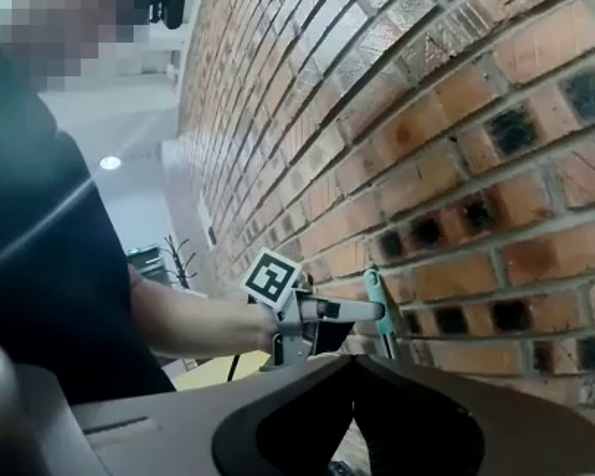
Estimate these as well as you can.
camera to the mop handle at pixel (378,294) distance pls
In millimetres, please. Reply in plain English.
Roughly 302mm.
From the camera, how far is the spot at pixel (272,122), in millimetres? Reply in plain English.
Somewhere near 462mm.
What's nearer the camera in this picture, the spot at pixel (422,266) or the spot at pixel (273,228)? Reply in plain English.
That's the spot at pixel (422,266).
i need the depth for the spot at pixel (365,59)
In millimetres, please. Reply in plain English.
Its depth is about 238mm.
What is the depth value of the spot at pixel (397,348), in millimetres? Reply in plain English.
It's about 319mm away.
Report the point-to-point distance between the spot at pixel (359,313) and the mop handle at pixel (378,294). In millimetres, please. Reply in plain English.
Approximately 47mm.
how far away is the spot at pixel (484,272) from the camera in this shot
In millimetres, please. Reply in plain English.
Its depth is about 180mm.
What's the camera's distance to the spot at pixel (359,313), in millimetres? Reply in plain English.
About 279mm.
